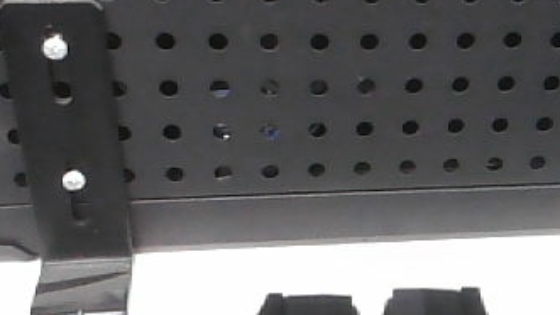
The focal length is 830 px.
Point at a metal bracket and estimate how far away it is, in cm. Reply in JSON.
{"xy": [53, 39], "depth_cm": 25.0}
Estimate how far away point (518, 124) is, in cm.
29.2
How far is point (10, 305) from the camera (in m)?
0.279
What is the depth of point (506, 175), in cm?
30.0
